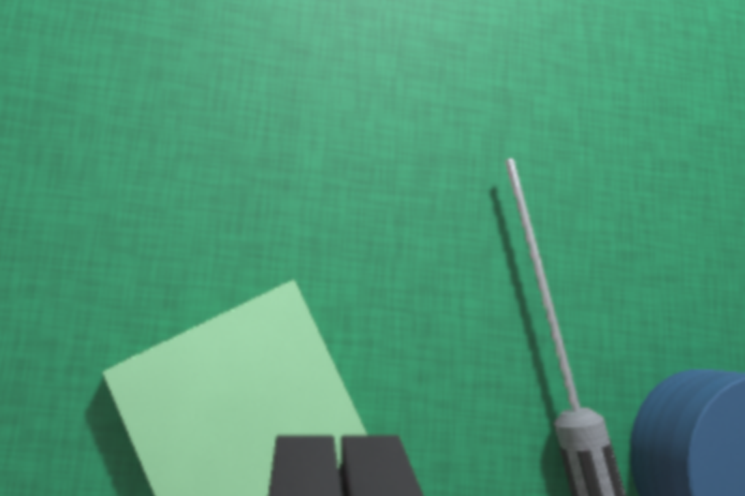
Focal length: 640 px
(1) From fingertips to the cylinder seen at (739,473), what's the distance?
(a) 0.157 m (b) 0.090 m (c) 0.275 m
Solution: a
(2) From fingertips to the screwdriver seen at (591,464), what's the distance?
(a) 0.091 m (b) 0.130 m
Solution: b
(3) From fingertips to the tile seen at (228,417), what's the distance?
(a) 0.178 m (b) 0.088 m (c) 0.043 m (d) 0.021 m
Solution: b
